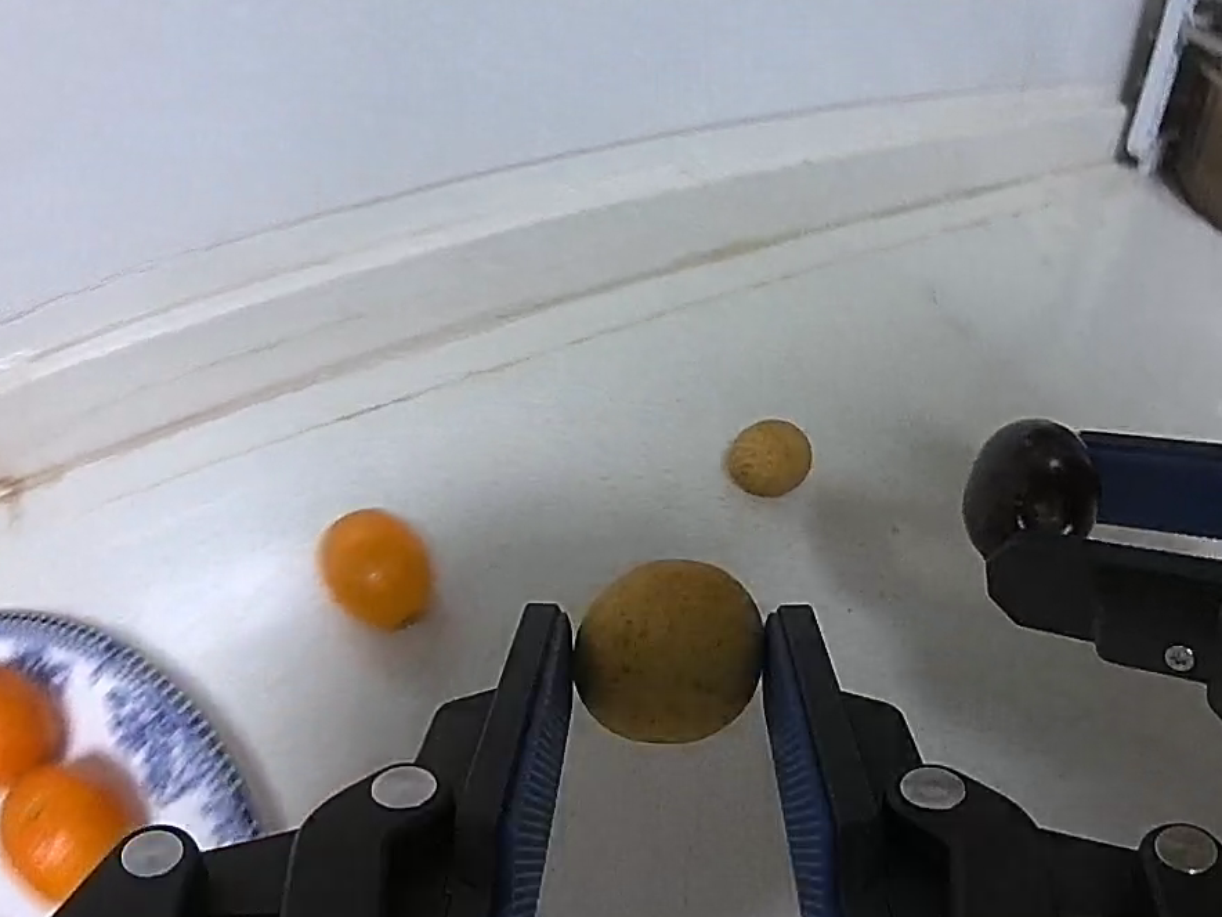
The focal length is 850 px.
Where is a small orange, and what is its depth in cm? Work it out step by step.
Position in the image: (372, 563)
Opposite edges: (347, 515), (408, 624)
Size in the image = sqrt((408 - 347)**2 + (624 - 515)**2) = 125 px
Actual size ~ 3.5 cm
Depth = focal length * actual size / size in the image = 850 * 3.5 / 125 = 23.8 cm
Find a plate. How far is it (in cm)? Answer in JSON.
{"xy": [188, 789], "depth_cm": 18.0}
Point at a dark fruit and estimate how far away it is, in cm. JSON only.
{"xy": [1033, 482], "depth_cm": 14.6}
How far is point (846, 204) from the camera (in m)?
0.43
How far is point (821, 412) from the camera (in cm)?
32.4
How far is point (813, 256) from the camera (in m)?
0.41
